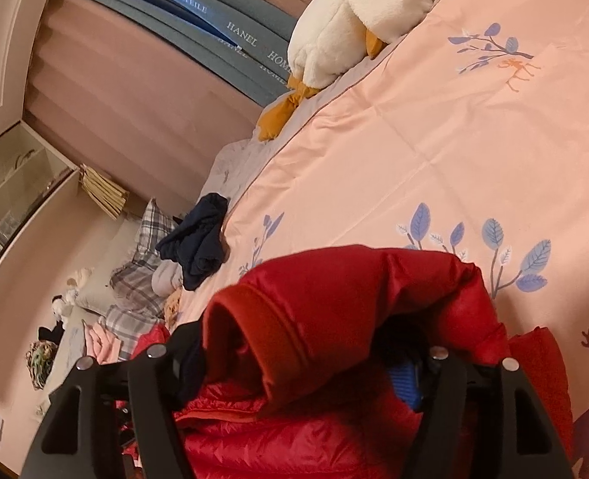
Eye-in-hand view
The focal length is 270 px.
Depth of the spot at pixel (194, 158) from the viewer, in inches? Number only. 56.8
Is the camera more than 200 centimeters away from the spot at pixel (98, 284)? No
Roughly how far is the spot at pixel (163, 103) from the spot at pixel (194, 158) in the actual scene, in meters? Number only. 0.388
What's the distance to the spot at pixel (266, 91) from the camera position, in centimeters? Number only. 115.0
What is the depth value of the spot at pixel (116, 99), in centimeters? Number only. 114.1
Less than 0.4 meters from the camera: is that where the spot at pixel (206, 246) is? No
